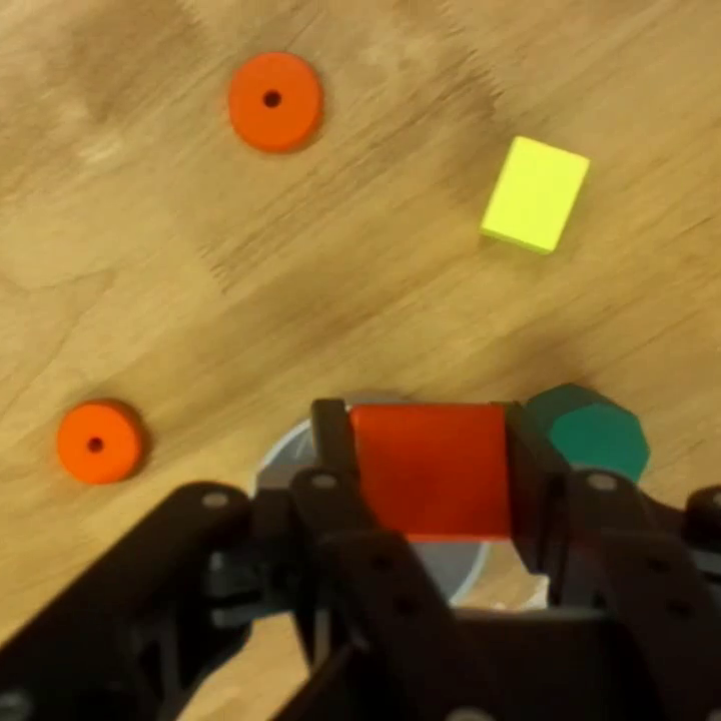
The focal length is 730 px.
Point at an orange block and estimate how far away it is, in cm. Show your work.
Location: (429, 447)
Opposite edges: (430, 405), (430, 540)
Size in the image = 540 - 405 = 135 px
True size ~ 2.9 cm
Depth = focal length * true size / size in the image = 730 * 2.9 / 135 = 15.7 cm
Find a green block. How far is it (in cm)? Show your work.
Location: (594, 432)
Opposite edges: (532, 397), (646, 466)
Size in the image = sqrt((646 - 532)**2 + (466 - 397)**2) = 133 px
True size ~ 4.8 cm
Depth = focal length * true size / size in the image = 730 * 4.8 / 133 = 26.3 cm
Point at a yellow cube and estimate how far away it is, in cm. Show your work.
Location: (541, 178)
Opposite edges: (516, 243), (552, 146)
Size in the image = sqrt((552 - 516)**2 + (243 - 146)**2) = 103 px
True size ~ 3.6 cm
Depth = focal length * true size / size in the image = 730 * 3.6 / 103 = 25.5 cm
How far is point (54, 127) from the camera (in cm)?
30.4
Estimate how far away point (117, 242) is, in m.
0.310
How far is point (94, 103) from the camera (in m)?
0.302
